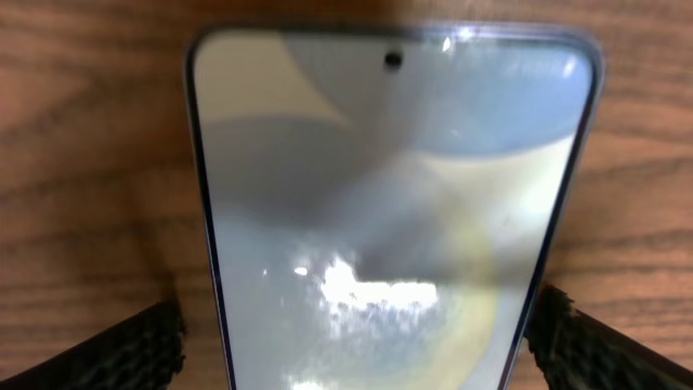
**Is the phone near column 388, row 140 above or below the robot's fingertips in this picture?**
above

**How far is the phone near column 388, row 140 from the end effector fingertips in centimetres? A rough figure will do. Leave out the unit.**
5

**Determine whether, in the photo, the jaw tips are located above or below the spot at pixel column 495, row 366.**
above

